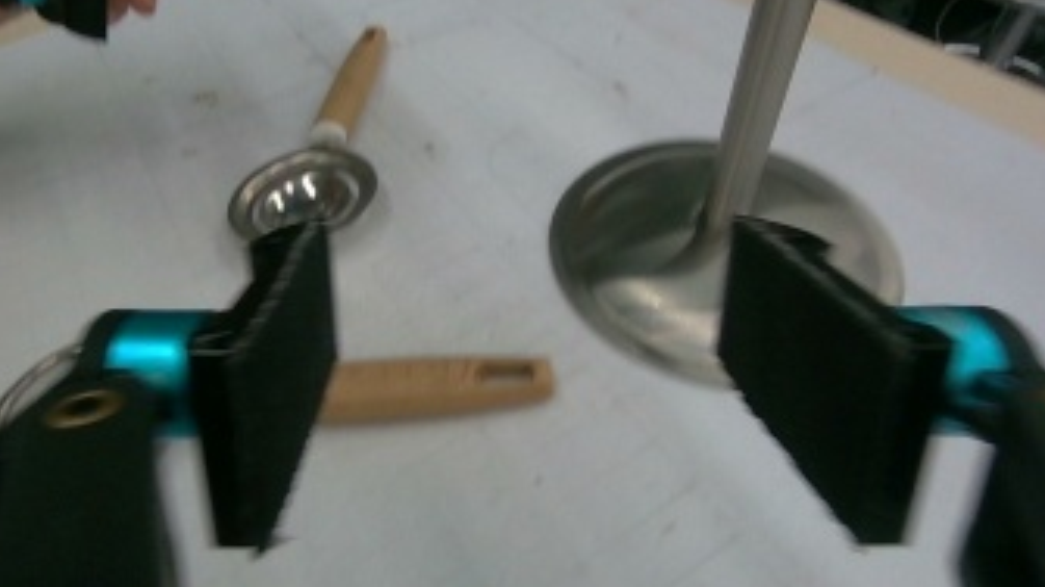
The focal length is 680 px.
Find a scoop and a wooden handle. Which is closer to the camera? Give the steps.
Scoop: at (310, 185), depth ~ 33.8 cm
Wooden handle: at (410, 388), depth ~ 24.3 cm
Depths: 24.3 < 33.8
Closer: wooden handle
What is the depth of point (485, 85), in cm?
41.0
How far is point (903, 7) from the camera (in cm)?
150.0
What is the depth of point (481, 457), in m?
0.240
